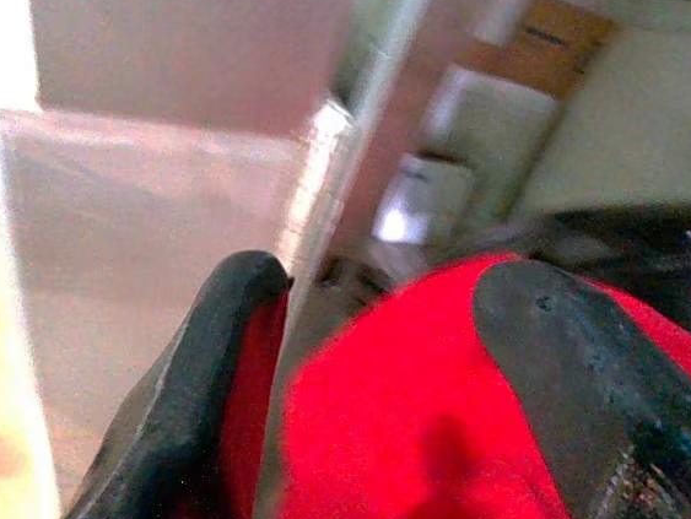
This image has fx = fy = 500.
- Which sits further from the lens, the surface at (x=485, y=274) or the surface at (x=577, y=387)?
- the surface at (x=485, y=274)
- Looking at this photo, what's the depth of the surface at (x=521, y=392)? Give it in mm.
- about 85 mm
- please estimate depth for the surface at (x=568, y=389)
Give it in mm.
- about 71 mm
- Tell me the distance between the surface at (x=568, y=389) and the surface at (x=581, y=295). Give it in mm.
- about 15 mm
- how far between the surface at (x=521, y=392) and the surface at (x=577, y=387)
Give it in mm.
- about 17 mm
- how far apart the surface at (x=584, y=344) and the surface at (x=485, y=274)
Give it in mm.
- about 34 mm
